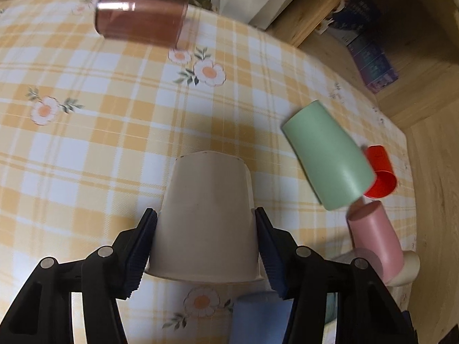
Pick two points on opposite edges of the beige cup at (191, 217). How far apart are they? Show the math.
Physical span ≈ 4.8 cm
Edge pixels: (158, 217), (253, 217)
Apparent span = 253 - 158 = 95 px
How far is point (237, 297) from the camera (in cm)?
15.1
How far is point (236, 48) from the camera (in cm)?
25.1
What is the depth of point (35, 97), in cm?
14.6
